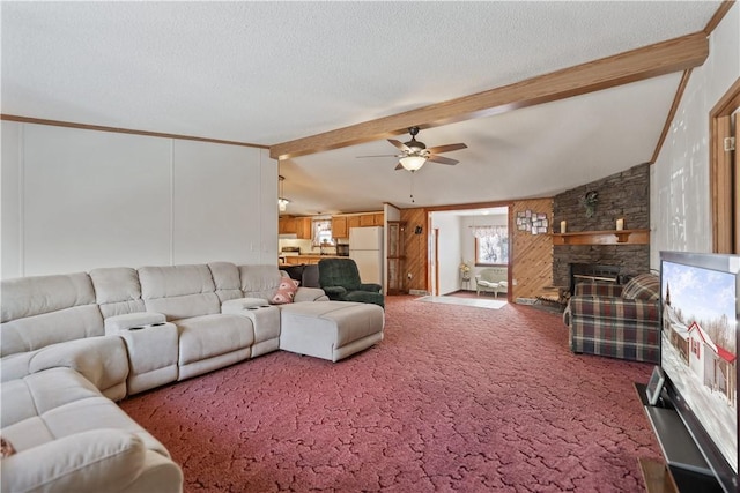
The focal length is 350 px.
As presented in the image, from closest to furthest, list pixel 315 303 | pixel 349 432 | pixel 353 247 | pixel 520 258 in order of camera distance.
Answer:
pixel 349 432 → pixel 315 303 → pixel 520 258 → pixel 353 247

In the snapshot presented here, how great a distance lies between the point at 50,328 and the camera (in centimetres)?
266

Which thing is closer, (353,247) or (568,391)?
(568,391)

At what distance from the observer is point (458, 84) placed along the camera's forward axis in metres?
2.98

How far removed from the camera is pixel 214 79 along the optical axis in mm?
2770

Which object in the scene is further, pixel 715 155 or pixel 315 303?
pixel 315 303

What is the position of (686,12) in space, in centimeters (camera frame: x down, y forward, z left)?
(-137, 203, -185)

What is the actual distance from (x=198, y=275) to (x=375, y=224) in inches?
201

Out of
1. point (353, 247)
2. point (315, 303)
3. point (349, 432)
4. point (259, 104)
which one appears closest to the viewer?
point (349, 432)

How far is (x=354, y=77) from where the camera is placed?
2816mm

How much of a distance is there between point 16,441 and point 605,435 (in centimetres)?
296

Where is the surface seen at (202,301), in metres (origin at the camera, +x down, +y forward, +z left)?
(0.60, 3.79, 1.82)

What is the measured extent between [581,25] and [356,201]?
6.13 m

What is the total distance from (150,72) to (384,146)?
2.89 m

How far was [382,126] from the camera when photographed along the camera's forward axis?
3.85m

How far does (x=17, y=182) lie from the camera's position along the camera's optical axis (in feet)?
10.6

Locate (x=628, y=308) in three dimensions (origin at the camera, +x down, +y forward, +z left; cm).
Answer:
(63, 353, -263)

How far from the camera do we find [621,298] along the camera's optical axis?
3.70m

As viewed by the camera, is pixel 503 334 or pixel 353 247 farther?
pixel 353 247

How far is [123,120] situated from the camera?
11.8ft

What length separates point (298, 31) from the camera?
2.16m

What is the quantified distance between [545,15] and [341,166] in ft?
13.8

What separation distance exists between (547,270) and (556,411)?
4815mm
